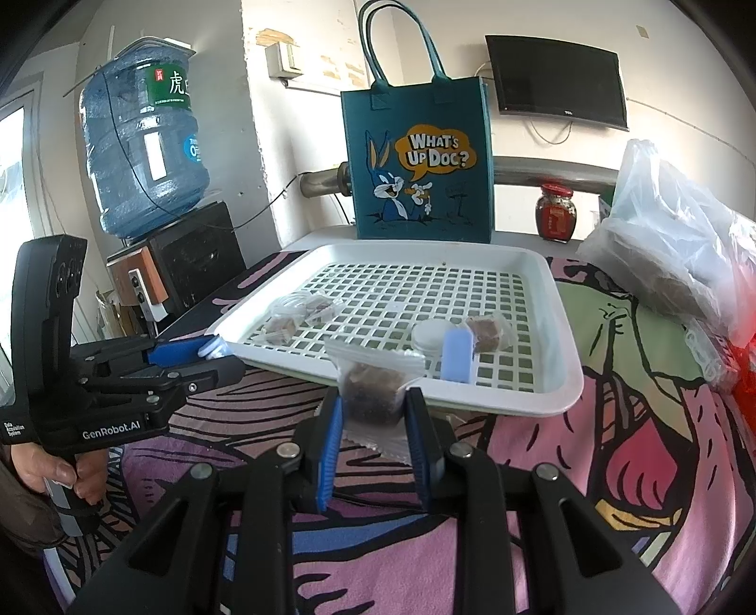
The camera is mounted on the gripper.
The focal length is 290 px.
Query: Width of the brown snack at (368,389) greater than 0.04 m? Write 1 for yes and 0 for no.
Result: 0
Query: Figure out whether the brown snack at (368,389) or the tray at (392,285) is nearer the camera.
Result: the brown snack
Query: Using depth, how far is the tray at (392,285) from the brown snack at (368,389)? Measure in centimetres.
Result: 23.5 cm
